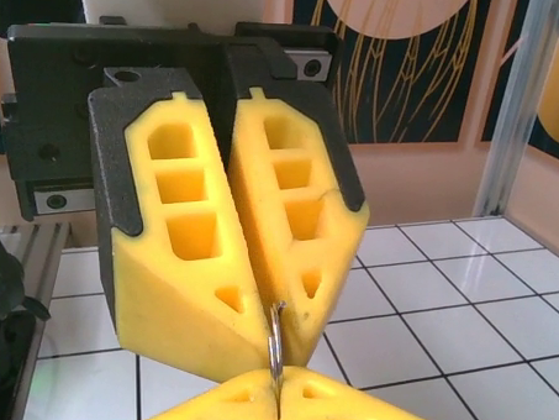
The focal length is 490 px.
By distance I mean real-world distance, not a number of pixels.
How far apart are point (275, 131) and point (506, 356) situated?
50.8 cm

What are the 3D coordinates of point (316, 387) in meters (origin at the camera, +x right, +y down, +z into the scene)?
(0.006, 0.030, 0.081)

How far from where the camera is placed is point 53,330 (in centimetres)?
51.5

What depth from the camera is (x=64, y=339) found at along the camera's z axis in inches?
19.85

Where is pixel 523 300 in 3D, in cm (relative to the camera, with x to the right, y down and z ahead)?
(31.0, 11.5, 62.1)

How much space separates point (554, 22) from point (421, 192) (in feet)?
1.06

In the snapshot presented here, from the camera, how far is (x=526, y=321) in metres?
0.58

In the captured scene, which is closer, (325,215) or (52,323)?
(325,215)

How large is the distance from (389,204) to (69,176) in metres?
0.75

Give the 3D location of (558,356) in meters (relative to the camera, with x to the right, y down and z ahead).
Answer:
(0.303, 0.159, 0.531)

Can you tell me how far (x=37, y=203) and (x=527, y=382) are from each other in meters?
0.51

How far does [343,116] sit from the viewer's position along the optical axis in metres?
0.76

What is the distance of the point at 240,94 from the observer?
0.393 feet

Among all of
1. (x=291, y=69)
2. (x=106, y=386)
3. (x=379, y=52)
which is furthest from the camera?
(x=379, y=52)

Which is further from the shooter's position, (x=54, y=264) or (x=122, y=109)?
(x=54, y=264)

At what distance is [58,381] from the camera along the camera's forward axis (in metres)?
0.45

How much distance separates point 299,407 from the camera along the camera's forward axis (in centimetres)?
7.4

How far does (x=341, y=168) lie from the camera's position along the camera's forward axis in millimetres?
117

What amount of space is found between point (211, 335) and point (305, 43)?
4.03 inches

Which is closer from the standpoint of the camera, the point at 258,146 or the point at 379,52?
the point at 258,146

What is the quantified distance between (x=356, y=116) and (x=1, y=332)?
0.56m

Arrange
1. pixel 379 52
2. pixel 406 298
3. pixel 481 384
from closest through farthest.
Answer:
pixel 481 384, pixel 406 298, pixel 379 52

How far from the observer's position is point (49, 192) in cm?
14.7
